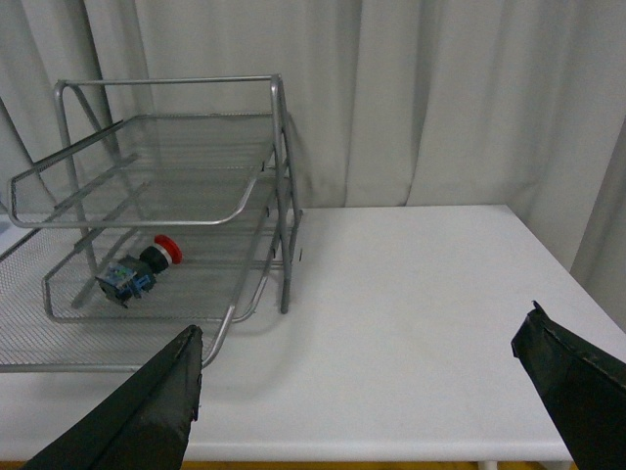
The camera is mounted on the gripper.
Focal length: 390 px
the rack at (284, 245) compared to the button at (140, 269), nearer: The button.
point (174, 449) range from camera: 8.4 cm.
the rack at (284, 245) distance from point (420, 289): 19.5 cm.
farther from viewpoint point (420, 289) vs point (588, 377): Point (420, 289).
camera depth of point (405, 171): 69.6 cm.
